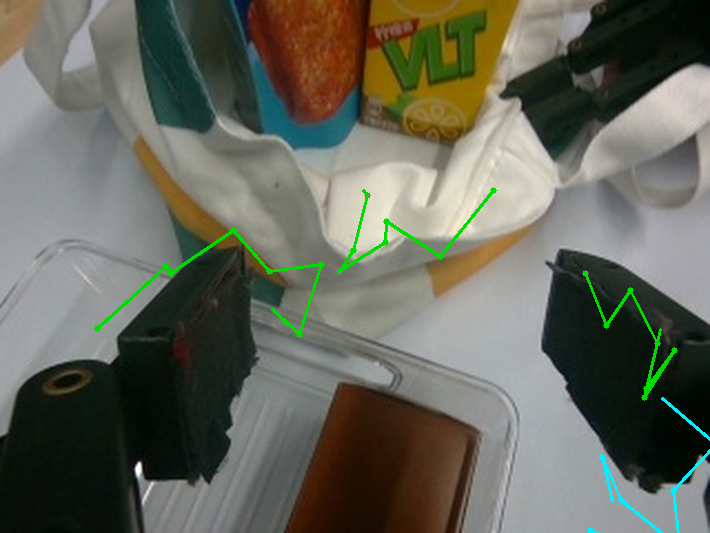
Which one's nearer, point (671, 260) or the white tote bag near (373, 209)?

The white tote bag near (373, 209).

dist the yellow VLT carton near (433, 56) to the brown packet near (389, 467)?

7.3 inches.

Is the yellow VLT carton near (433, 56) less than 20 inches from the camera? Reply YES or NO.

YES.

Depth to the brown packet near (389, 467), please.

5.7 inches.

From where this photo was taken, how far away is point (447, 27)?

8.6 inches.

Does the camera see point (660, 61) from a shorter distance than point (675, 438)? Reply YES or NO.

NO.

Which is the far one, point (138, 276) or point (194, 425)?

Point (138, 276).

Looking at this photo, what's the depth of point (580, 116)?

9.7 inches.

